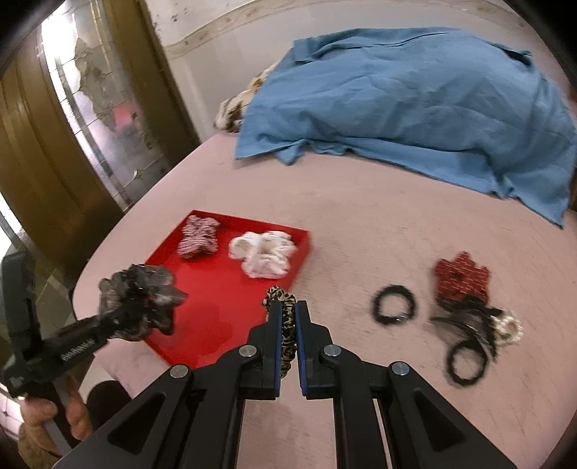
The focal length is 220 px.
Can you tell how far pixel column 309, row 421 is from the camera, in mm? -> 168 mm.
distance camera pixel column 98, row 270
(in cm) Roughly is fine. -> 42 cm.
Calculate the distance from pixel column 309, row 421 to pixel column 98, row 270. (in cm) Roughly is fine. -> 57 cm.
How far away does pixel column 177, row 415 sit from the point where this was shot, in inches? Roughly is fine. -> 2 in.
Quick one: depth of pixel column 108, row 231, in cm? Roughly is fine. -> 77 cm.
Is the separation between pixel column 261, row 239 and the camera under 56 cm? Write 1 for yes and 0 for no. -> 1
